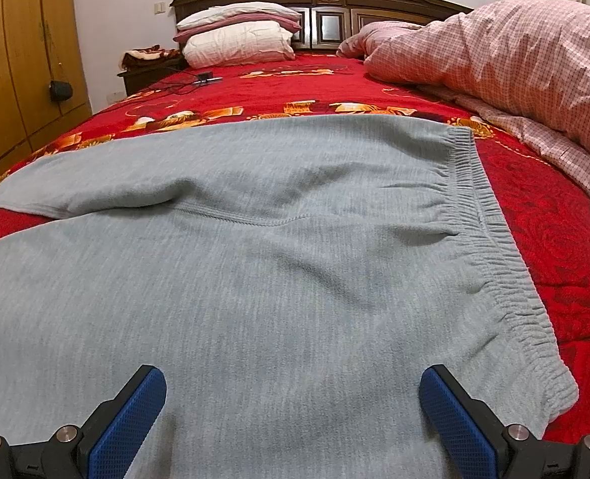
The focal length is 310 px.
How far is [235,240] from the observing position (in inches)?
6.82

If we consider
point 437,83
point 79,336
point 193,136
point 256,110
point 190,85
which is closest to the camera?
point 79,336

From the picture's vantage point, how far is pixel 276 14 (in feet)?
4.21

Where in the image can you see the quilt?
(545, 52)

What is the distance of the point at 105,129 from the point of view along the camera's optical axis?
456 mm

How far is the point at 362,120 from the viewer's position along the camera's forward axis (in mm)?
298

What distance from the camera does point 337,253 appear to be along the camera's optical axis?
0.16 metres

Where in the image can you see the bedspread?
(569, 242)

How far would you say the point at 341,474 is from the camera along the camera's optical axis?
8.3 centimetres

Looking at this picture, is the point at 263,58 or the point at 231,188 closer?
the point at 231,188

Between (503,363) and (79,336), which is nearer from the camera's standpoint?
(503,363)

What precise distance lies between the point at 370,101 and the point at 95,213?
1.425 ft

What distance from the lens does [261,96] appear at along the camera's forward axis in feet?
1.73

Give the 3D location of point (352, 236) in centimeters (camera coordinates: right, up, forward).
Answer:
(3.0, 0.2, 16.3)

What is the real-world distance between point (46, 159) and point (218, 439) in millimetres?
506

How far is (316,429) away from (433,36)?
0.67 metres

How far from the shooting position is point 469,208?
201 millimetres

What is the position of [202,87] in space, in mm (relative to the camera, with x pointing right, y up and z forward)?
(-259, 439, 779)
